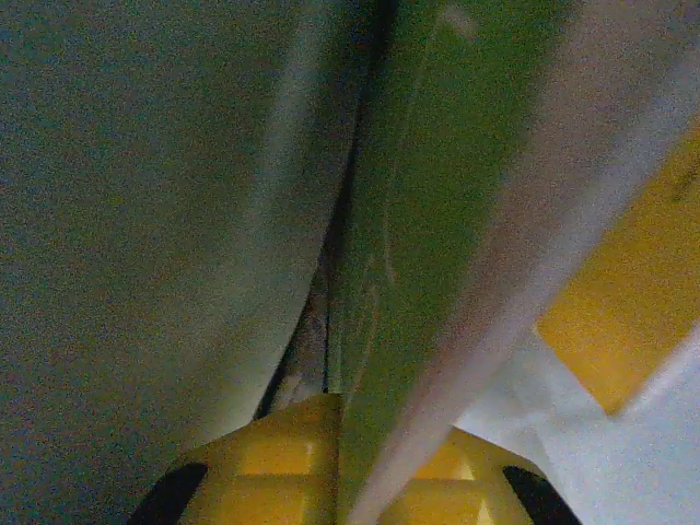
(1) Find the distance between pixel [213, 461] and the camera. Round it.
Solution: 6 cm
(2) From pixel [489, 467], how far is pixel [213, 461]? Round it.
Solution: 4 cm
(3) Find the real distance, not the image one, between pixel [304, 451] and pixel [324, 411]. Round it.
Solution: 1 cm
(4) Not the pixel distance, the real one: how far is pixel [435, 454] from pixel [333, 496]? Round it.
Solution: 2 cm
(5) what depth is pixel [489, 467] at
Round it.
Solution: 6 cm
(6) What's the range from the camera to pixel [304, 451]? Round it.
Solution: 7 cm
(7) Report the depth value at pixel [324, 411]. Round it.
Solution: 8 cm
